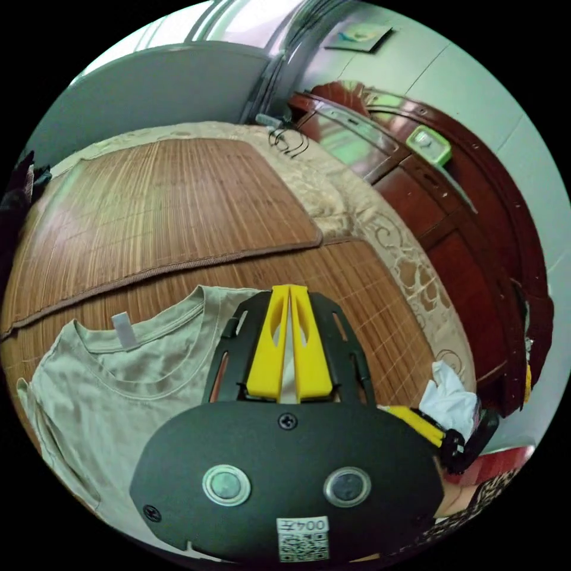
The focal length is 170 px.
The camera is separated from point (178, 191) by 31 cm.
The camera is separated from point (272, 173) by 51 cm.
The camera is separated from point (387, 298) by 42 cm.
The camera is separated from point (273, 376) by 7 cm.
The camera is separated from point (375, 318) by 37 cm.
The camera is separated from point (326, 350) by 8 cm.
